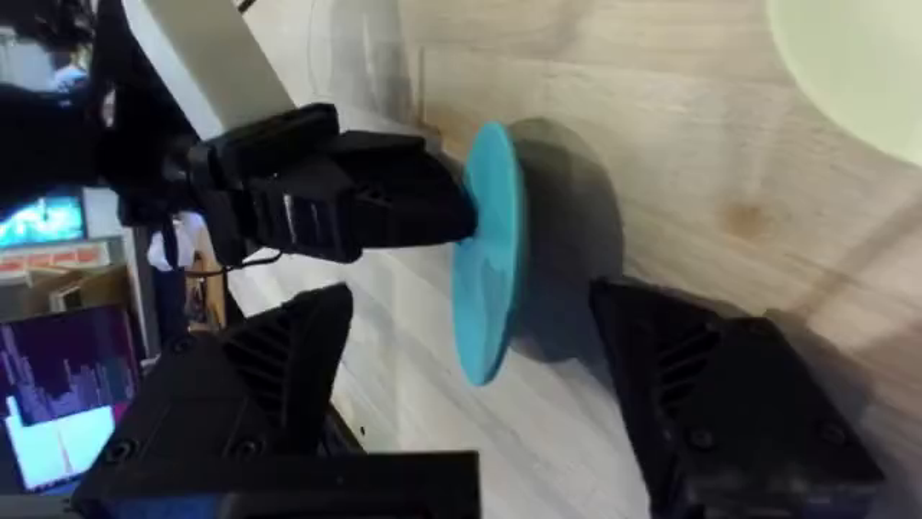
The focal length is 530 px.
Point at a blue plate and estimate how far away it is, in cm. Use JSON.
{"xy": [487, 268], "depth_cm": 22.5}
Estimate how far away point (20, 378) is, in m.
3.19
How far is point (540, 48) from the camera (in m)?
0.22
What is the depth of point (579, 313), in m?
0.23
